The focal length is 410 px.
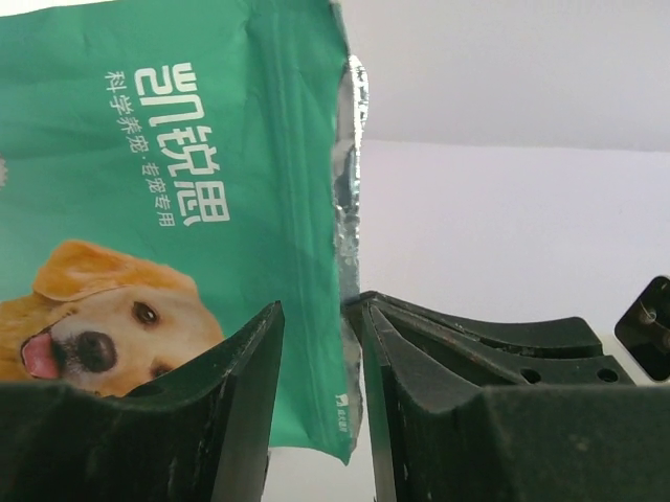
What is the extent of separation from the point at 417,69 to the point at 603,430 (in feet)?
2.405

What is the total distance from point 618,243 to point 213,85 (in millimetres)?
847

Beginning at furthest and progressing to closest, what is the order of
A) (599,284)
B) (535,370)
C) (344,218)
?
1. (599,284)
2. (535,370)
3. (344,218)

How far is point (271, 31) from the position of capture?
124 millimetres

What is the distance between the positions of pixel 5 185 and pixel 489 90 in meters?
0.717

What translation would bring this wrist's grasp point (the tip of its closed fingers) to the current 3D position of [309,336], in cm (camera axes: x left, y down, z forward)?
(0.6, 1.6, 3.1)

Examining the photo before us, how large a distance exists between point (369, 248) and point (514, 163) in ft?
1.162

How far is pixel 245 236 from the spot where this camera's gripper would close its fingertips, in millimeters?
46

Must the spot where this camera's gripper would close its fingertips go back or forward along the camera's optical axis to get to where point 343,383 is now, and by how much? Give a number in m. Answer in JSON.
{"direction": "forward", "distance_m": 0.039}

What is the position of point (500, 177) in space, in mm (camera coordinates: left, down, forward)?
(-343, -165, 856)

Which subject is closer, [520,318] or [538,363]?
[538,363]

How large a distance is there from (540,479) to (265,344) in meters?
0.088

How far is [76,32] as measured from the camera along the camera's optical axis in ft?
0.417

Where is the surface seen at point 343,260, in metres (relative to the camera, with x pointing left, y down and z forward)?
(-0.002, 0.002, 0.158)

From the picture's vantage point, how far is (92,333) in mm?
197

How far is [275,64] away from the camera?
12.8 centimetres

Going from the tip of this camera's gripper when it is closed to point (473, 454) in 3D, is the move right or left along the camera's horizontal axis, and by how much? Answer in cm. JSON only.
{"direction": "right", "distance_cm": 1.8}

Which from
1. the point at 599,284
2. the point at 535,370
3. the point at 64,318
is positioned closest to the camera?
the point at 535,370

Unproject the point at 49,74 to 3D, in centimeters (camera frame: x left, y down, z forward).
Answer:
(9.3, -5.9, 13.1)

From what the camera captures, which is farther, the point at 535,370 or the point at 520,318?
the point at 520,318

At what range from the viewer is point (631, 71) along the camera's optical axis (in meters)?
0.593

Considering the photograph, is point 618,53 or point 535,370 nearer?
point 535,370

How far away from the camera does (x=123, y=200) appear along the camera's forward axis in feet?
0.534

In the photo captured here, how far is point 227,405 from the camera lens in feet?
0.247

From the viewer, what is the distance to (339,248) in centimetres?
15.5

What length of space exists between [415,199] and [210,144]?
0.792 m

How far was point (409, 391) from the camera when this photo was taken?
0.069 m
